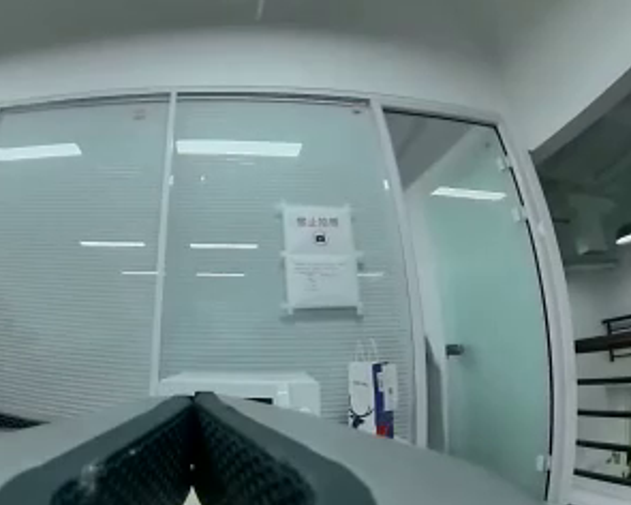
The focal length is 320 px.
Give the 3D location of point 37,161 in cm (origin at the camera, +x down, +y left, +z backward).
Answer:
(-46.4, 133.7, -115.8)

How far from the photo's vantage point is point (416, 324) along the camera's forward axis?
1.471 m

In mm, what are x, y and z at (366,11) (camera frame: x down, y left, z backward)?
(-1664, -476, -2072)

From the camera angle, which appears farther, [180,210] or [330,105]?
[330,105]

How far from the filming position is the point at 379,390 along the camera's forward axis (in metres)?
1.131

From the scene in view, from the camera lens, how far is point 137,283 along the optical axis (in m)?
1.170

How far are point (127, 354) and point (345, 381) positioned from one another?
88.2 cm

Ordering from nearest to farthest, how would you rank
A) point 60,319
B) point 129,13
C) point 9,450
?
point 9,450 → point 60,319 → point 129,13

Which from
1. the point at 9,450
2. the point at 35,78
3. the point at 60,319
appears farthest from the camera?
the point at 35,78

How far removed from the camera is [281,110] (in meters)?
1.614

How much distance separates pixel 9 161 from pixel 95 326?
103.0 centimetres

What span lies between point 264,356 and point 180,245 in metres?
0.573

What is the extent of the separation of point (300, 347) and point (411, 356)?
0.493 meters

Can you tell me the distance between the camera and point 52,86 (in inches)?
50.67

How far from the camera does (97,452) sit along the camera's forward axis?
0.056 meters

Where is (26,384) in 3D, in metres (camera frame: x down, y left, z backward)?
(0.579, 1.114, -0.912)

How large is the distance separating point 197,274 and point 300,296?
43.2cm

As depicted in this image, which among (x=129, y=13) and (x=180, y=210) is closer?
(x=180, y=210)

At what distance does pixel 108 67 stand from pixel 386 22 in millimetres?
1893

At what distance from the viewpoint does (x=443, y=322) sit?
2.270 metres

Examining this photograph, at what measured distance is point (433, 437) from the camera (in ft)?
7.247

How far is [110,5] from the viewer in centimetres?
154.0

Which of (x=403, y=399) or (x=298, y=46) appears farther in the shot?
(x=298, y=46)
